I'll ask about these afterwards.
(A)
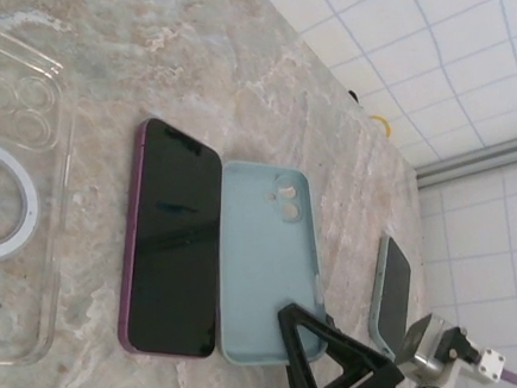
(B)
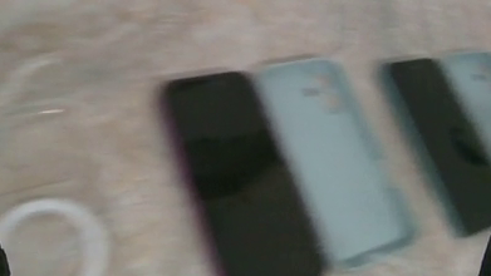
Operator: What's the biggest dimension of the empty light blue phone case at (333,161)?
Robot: 14.8 cm
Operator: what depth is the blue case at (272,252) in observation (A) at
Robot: 35.0 cm
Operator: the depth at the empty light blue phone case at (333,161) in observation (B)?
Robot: 34.7 cm
